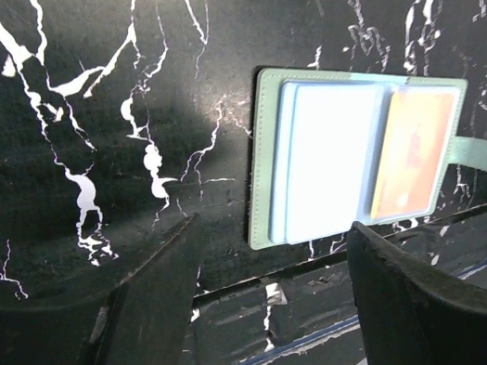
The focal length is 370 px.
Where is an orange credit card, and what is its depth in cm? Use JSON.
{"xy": [420, 113], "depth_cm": 23.6}
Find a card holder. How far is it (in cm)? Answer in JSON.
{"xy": [352, 146], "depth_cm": 22.0}
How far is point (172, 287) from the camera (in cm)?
11.0
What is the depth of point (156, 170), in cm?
18.0
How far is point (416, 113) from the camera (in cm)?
23.4
